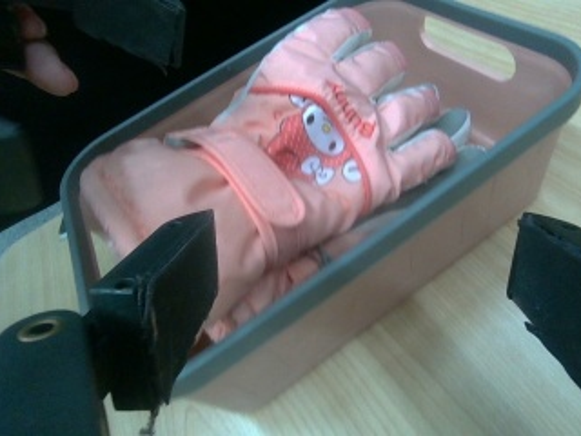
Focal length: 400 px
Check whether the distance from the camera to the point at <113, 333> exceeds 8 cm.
no
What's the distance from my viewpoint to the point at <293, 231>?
roughly 16 cm
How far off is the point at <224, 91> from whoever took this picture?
roughly 29 cm
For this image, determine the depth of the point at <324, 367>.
roughly 22 cm
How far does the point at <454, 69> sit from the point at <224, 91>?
roughly 17 cm
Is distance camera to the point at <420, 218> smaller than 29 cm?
yes
